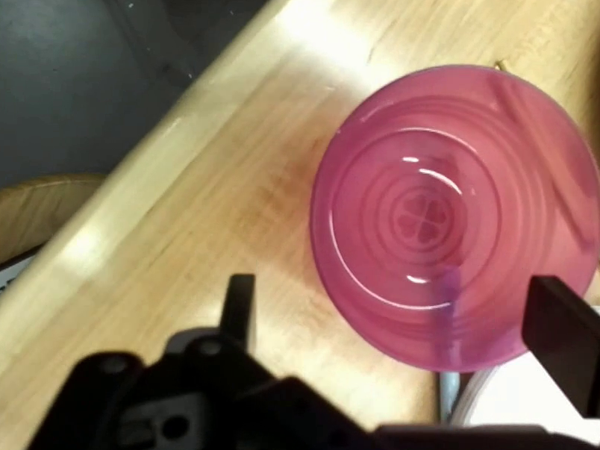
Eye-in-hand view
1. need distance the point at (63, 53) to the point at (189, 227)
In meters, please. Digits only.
1.064
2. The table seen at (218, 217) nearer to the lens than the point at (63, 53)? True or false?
true
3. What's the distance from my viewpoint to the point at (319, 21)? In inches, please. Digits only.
10.0
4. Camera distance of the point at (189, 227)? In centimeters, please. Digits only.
24.1
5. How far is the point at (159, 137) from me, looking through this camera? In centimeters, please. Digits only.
23.6
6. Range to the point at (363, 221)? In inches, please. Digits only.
8.6
